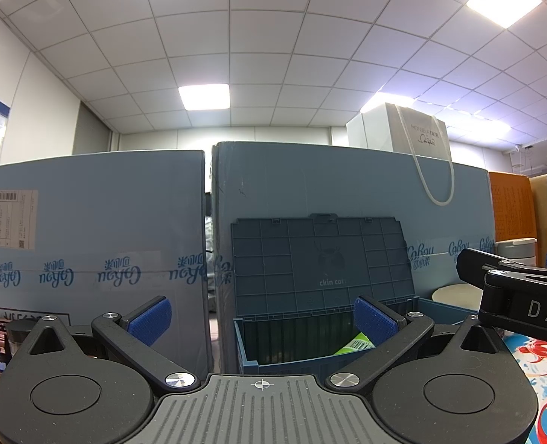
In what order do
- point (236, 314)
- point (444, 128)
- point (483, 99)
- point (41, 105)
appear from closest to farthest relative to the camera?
1. point (236, 314)
2. point (444, 128)
3. point (41, 105)
4. point (483, 99)

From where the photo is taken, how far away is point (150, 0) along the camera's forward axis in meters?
1.425

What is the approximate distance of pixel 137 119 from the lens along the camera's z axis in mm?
3398

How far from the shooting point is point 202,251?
297 millimetres

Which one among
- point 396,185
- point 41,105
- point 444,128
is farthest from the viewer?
point 41,105

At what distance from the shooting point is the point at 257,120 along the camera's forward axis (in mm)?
3863

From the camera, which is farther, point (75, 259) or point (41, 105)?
point (41, 105)

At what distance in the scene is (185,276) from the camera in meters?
0.290

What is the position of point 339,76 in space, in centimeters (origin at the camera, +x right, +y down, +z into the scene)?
(73.0, -159.6, 273.5)

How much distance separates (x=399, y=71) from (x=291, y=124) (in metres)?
1.900

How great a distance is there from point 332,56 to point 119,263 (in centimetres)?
277.5

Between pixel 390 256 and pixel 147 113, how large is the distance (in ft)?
12.523

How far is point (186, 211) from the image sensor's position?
29.5 centimetres

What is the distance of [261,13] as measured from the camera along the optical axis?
1.756m

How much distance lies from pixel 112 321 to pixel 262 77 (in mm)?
3104

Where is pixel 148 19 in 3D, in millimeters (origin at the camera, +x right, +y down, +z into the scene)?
(-962, -1610, 1623)

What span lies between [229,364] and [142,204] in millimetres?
197

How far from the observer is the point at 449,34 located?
5.678 feet

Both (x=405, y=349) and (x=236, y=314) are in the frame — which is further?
(x=236, y=314)

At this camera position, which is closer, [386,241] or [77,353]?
[77,353]

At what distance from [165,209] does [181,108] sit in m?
3.532

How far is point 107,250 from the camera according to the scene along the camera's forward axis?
270mm

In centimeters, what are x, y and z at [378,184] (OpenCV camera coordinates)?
(12.8, -4.5, 32.4)
